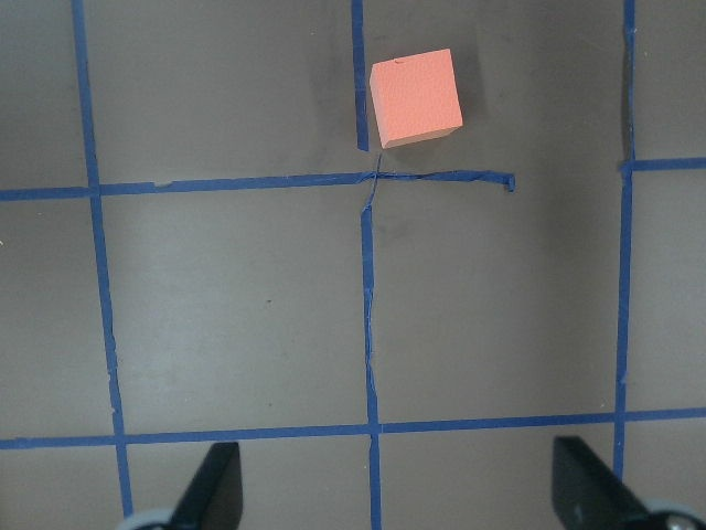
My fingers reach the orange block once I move 3.1 cm right, 16.0 cm up and 24.6 cm forward.
